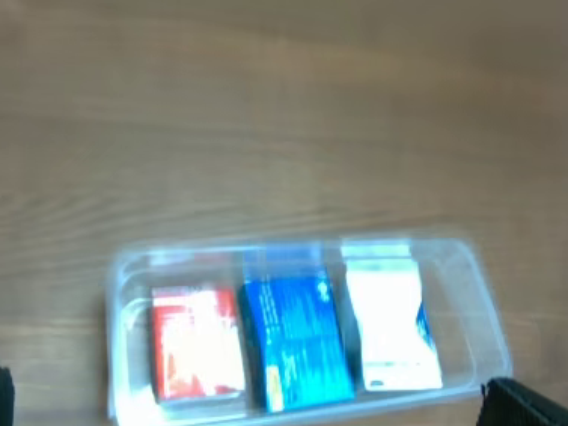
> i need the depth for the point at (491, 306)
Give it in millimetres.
561 millimetres
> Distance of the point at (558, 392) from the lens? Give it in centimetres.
54.3 centimetres
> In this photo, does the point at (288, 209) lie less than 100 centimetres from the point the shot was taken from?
yes
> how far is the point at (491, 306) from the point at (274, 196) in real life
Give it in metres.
0.272 metres
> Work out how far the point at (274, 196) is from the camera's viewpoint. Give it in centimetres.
52.5 centimetres
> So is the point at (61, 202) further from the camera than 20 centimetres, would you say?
yes
